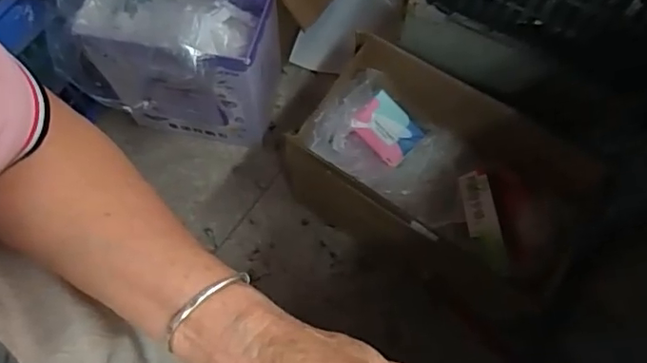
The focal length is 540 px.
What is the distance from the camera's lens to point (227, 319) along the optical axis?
27.5 centimetres

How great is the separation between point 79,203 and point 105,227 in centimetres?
1.9

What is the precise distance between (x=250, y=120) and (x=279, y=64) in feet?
0.681

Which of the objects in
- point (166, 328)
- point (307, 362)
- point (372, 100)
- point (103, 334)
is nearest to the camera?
point (307, 362)

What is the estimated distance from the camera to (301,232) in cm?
111.7

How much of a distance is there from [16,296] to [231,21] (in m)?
0.669

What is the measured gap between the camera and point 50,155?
0.972 ft

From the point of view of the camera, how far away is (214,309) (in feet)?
0.913

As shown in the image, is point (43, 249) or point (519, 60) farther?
point (519, 60)

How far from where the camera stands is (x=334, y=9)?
1299mm

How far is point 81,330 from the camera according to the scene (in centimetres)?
32.6

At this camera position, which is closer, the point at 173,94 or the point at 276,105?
the point at 173,94

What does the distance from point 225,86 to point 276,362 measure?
2.400 feet

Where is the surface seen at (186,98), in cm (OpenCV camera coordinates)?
(-24.4, -14.9, 97.0)

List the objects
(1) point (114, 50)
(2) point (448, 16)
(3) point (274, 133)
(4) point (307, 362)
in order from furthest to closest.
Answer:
1. (3) point (274, 133)
2. (1) point (114, 50)
3. (2) point (448, 16)
4. (4) point (307, 362)

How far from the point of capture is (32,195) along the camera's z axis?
0.289 meters

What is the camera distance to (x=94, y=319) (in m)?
0.335

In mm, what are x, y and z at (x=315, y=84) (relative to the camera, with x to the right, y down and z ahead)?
(-18, -220, 1222)

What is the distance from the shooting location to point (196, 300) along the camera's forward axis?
0.919ft

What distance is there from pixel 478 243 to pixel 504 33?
341 mm

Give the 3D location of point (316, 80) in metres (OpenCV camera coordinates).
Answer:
(-0.016, -0.228, 1.222)

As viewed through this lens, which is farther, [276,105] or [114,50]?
[276,105]

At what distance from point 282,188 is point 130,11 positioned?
0.433 m
